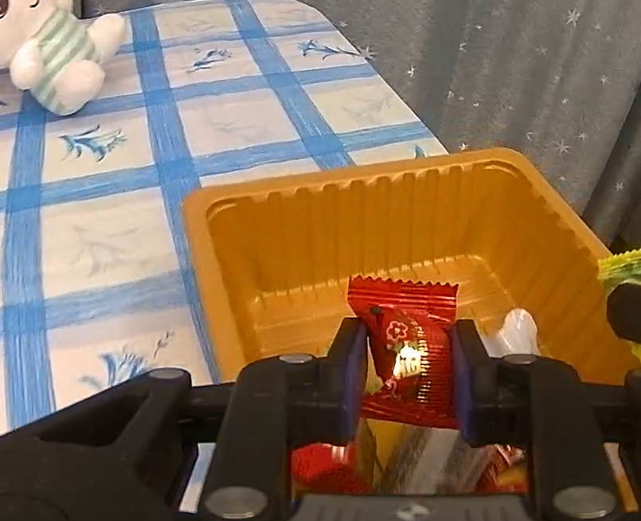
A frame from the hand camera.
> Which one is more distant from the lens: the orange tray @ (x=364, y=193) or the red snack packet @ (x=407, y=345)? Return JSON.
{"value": "orange tray"}
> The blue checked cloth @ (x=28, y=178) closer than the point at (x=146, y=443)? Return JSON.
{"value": false}
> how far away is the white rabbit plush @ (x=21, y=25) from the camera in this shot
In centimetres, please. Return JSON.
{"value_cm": 39.7}
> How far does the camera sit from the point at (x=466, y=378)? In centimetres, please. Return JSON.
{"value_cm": 11.0}
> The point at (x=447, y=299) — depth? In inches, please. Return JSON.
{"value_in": 6.0}
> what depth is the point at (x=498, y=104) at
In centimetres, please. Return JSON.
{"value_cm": 107.9}
